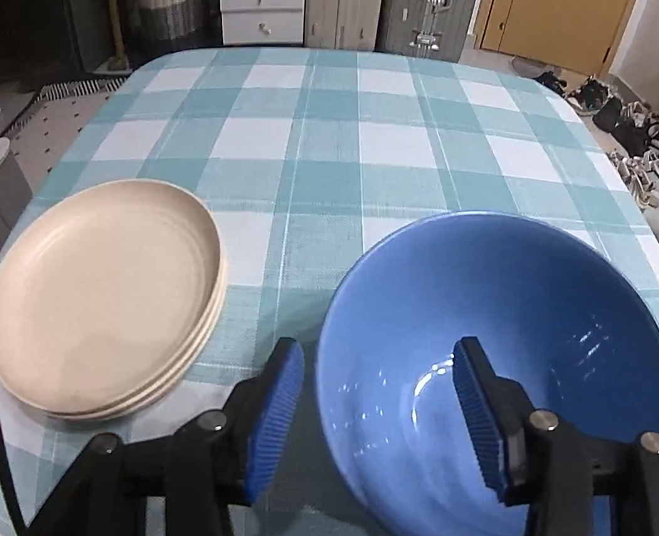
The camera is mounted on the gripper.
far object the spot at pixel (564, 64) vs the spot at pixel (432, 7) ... The spot at pixel (564, 64).
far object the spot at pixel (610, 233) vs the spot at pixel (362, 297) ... The spot at pixel (610, 233).
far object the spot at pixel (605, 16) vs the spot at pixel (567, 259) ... The spot at pixel (605, 16).
